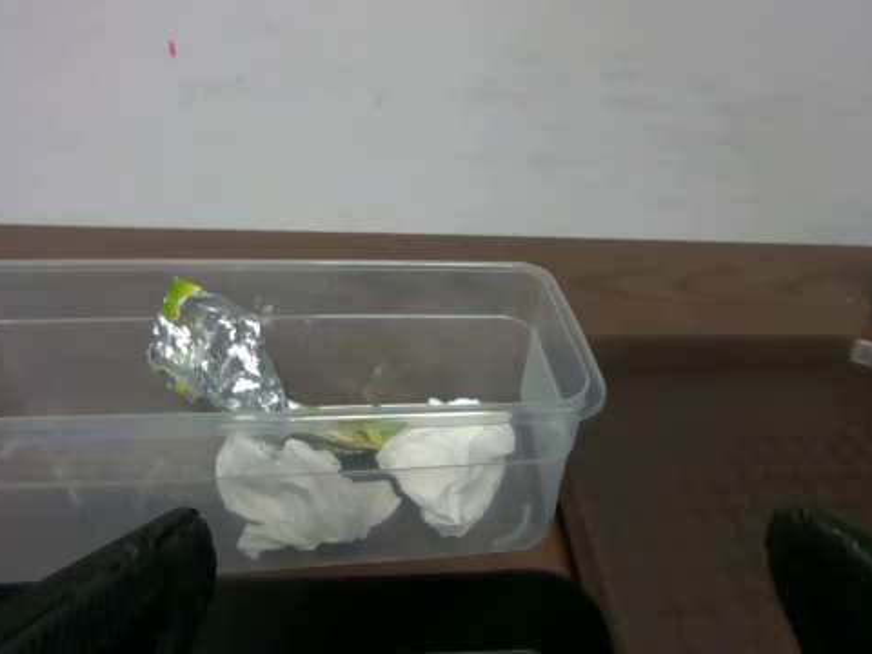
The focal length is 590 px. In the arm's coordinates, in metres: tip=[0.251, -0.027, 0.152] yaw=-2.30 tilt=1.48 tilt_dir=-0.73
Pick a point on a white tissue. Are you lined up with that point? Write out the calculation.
White tissue: at (453, 455)
Where the gripper would land if lowered straight down: below the image
Error right in the image ≈ -0.005 m
Error up in the image ≈ 0.116 m
Image right, in the arm's axes = (cos(yaw), sin(yaw)) = (cos(-2.30), sin(-2.30)) = (-0.666, -0.746)
Image up, in the arm's axes = (-sin(yaw), cos(yaw)) = (0.746, -0.666)
Move = error right × image right + error up × image up = -0.005 × (-0.666, -0.746) + 0.116 × (0.746, -0.666) = (0.090, -0.074) m
Target = tip + move = (0.251, -0.027) + (0.090, -0.074) = (0.341, -0.101) m
Distance to move = √(0.090² + (-0.074)²) = 0.117 m
Lined up (within 0.02 m)? 0.117 ≥ 0.02, so no
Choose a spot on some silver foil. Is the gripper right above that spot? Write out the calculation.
Silver foil: at (206, 347)
Where the gripper would land if lowered straight down: below the image
Error right in the image ≈ -0.128 m
Error up in the image ≈ 0.174 m
Image right, in the arm's axes = (cos(yaw), sin(yaw)) = (cos(-2.30), sin(-2.30)) = (-0.666, -0.746)
Image up, in the arm's axes = (-sin(yaw), cos(yaw)) = (0.746, -0.666)
Move = error right × image right + error up × image up = -0.128 × (-0.666, -0.746) + 0.174 × (0.746, -0.666) = (0.215, -0.020) m
Target = tip + move = (0.251, -0.027) + (0.215, -0.020) = (0.466, -0.047) m
Distance to move = √(0.215² + (-0.020)²) = 0.216 m
Lined up (within 0.02 m)? 0.216 ≥ 0.02, so no
